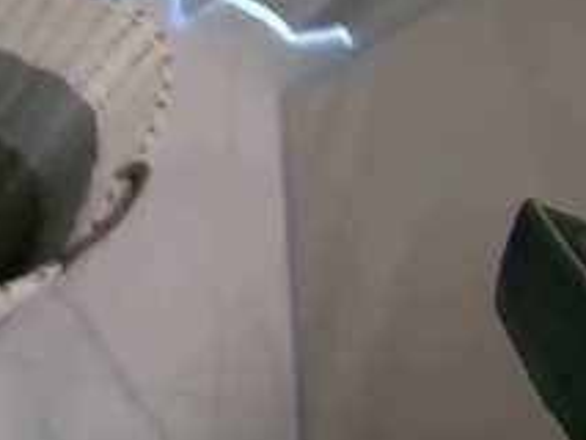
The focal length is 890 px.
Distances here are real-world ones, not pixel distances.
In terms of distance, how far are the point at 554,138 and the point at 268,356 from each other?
1.763ft

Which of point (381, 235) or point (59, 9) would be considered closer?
point (59, 9)

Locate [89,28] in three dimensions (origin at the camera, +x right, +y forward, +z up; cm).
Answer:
(-23.3, 100.0, 21.8)

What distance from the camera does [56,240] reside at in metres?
1.041

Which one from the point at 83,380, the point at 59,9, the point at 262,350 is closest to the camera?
the point at 59,9

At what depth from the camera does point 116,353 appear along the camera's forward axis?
1.305 m

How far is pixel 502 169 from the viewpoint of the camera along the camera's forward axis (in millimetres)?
1310

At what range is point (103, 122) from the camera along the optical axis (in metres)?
1.062

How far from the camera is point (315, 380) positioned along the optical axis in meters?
1.450

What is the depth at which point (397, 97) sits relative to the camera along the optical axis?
1.509 meters

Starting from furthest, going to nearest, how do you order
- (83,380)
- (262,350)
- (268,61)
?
(268,61) > (262,350) > (83,380)

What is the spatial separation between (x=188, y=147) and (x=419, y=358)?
0.521 meters

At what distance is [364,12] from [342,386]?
2.419 ft

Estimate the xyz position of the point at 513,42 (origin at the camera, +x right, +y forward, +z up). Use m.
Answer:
(0.299, 1.363, 0.249)

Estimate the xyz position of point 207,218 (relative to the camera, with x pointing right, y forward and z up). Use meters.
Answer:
(-0.147, 1.492, 0.001)

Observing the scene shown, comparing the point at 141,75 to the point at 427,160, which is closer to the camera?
the point at 141,75

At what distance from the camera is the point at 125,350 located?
1.314m

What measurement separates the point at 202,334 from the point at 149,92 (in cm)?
53.6

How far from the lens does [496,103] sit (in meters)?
1.355

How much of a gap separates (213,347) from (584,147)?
59.4 cm

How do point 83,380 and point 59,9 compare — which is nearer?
point 59,9

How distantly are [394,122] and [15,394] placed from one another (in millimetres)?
738

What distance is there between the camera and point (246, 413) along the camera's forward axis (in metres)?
1.400
